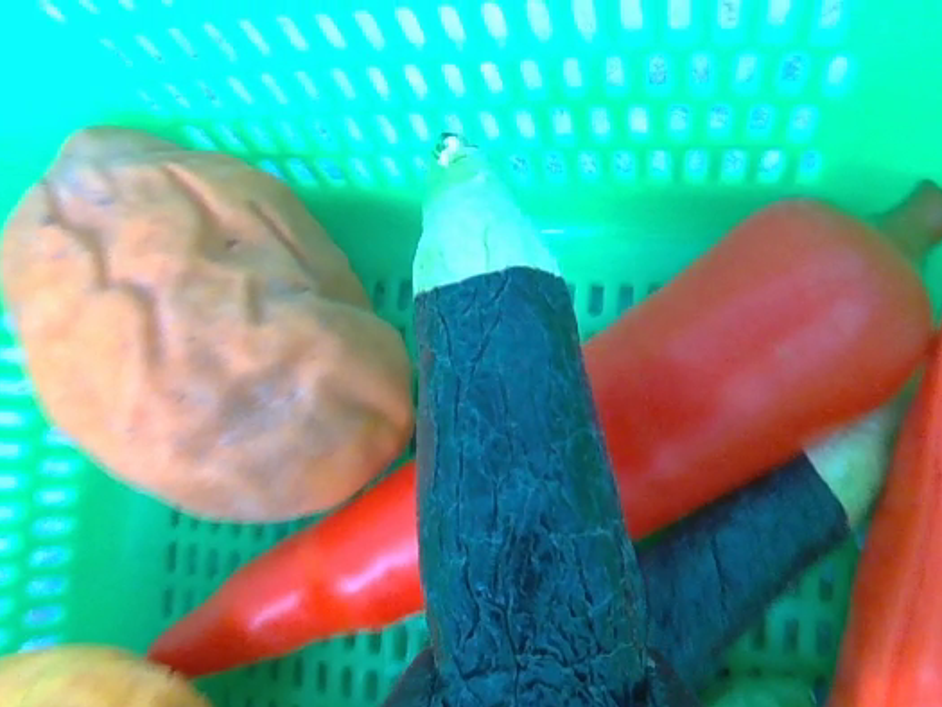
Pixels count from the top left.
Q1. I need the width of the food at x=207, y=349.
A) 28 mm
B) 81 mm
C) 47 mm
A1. B

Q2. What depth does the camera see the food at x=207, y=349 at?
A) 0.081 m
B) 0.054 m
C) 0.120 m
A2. C

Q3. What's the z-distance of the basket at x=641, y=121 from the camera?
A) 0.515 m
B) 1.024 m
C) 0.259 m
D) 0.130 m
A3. D

